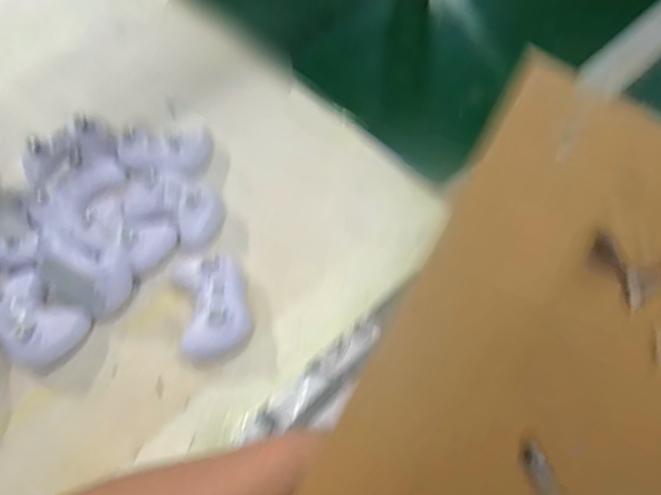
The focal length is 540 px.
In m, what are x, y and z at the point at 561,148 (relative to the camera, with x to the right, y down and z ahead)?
(0.115, -0.049, 0.264)

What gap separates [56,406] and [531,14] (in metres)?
1.137

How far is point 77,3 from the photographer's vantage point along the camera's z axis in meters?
0.901

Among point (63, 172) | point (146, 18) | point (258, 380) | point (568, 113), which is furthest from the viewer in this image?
point (146, 18)

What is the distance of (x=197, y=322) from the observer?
0.521m

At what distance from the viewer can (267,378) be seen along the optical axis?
1.708 ft

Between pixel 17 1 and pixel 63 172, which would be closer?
pixel 63 172

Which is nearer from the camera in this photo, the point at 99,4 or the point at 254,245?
the point at 254,245

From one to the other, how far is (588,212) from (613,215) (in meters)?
0.016

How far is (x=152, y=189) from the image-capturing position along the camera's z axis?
0.610m

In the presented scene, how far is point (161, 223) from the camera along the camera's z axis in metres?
0.600

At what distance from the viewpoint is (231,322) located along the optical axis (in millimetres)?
513

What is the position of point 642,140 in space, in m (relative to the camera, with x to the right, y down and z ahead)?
(0.159, -0.054, 0.270)

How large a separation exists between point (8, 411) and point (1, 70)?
0.515m

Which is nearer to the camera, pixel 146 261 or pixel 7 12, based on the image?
pixel 146 261

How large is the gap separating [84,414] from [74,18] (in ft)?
2.152

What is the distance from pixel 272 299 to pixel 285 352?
2.43 inches

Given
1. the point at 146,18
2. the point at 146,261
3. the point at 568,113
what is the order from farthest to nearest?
the point at 146,18 → the point at 146,261 → the point at 568,113

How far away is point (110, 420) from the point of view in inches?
20.44

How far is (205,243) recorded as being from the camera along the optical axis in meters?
0.603

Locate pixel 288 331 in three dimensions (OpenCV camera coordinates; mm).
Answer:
(-43, 86, 546)

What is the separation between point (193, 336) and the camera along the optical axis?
51.6 centimetres

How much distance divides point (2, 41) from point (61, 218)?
41.7cm
